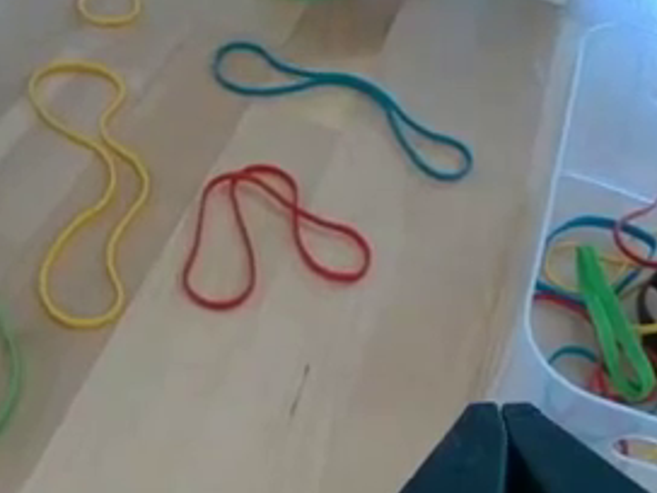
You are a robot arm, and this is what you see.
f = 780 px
<question>I'd like the distance from the camera to the point at (167, 375). Measure in cm. Roughly is fine.</question>
<answer>29</answer>
<question>Please tell me the depth of the point at (588, 146) as seen from the camera. Measure in cm. Roughly is fine.</question>
<answer>41</answer>
<question>what is distance of the point at (274, 165) to the camera
Measure in cm. Roughly is fine.</question>
<answer>37</answer>
<question>closer one? the point at (201, 366) / the point at (506, 122)</question>
<answer>point at (201, 366)</answer>
<question>Tell me which of the point at (201, 378) and the point at (614, 184) sits nearer to the lens.</question>
<answer>point at (201, 378)</answer>
